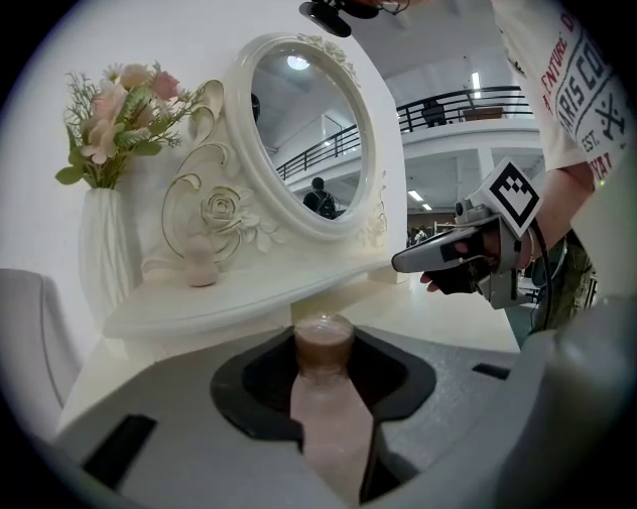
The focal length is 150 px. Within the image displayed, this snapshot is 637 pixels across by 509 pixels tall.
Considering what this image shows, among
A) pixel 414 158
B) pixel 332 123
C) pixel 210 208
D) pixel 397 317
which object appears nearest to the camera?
pixel 210 208

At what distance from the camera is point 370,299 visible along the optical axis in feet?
1.155

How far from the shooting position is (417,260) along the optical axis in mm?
165

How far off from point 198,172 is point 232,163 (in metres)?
0.055

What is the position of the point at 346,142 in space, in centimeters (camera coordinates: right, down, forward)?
(69.2, -279.9, 326.4)

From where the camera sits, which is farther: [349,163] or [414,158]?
[349,163]

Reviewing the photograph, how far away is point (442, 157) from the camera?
210.4 cm

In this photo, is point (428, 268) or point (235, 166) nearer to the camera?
point (428, 268)

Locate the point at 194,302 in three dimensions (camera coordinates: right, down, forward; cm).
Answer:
(-11.9, 4.7, 11.9)

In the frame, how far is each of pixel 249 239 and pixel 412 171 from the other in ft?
14.419

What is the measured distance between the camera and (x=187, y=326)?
3.61 inches

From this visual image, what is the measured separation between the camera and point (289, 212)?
277mm

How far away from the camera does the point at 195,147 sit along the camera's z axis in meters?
0.159

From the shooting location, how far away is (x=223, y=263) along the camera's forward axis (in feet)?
0.700

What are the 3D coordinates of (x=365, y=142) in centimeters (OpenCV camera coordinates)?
(18.5, -44.3, 50.8)

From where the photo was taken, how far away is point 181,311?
101mm

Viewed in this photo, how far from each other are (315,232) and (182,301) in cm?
26.5

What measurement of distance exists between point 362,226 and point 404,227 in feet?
1.910

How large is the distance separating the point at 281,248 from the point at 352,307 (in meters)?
0.192

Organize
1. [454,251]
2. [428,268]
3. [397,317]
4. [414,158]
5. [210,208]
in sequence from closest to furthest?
[454,251], [428,268], [210,208], [397,317], [414,158]

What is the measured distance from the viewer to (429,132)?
194.4 cm

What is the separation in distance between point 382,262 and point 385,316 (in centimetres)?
13.2
